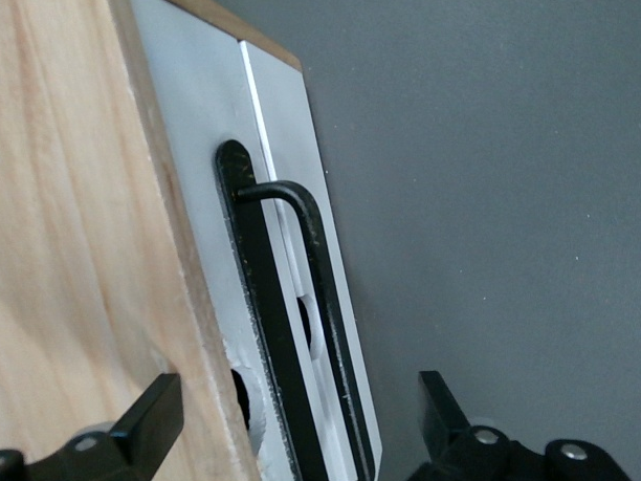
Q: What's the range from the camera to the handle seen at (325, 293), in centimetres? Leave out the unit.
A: 17.5
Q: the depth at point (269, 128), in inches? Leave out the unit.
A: 8.8
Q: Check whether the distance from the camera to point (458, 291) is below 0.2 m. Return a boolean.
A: False
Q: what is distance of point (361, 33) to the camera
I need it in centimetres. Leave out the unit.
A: 30.3
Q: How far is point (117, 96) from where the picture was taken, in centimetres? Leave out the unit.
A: 12.6
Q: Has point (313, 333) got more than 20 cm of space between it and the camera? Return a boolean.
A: True
